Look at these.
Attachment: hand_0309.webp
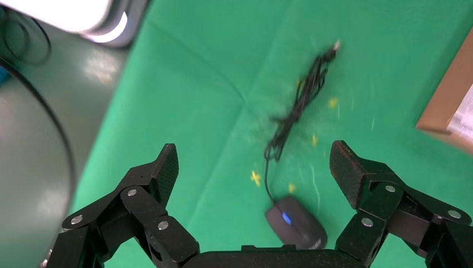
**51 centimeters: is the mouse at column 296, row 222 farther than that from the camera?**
no

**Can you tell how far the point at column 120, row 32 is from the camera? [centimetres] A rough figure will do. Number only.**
29

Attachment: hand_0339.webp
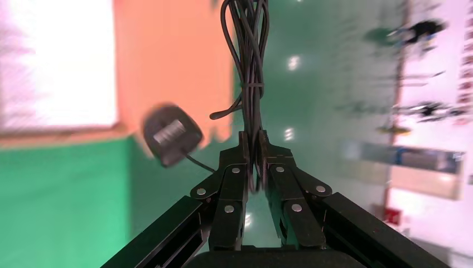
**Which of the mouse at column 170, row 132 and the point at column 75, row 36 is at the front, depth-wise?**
point at column 75, row 36

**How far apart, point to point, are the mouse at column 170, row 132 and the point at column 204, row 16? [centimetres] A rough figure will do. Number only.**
25

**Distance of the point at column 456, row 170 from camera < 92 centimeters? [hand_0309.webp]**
yes

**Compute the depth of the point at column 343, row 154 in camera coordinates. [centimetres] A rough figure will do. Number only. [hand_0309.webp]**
13

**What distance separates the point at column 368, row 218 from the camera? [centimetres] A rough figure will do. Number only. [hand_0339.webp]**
8

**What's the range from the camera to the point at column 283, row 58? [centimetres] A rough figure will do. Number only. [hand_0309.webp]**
32

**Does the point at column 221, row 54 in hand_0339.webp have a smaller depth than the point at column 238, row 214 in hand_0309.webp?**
no

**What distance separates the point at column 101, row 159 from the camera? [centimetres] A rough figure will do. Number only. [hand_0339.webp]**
42

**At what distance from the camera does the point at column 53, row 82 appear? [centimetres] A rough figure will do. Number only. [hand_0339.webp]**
35

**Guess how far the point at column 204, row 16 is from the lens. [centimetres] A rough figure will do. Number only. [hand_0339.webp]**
50

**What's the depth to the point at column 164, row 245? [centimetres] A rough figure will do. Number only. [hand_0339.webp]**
8

